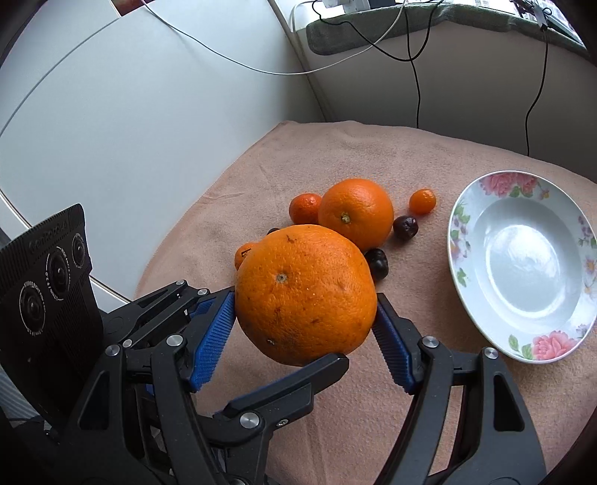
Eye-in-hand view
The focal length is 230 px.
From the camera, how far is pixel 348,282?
About 9.1 cm
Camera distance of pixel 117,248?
About 28.7 cm
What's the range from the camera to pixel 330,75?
About 42.7 cm
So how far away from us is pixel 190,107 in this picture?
About 31.0 cm
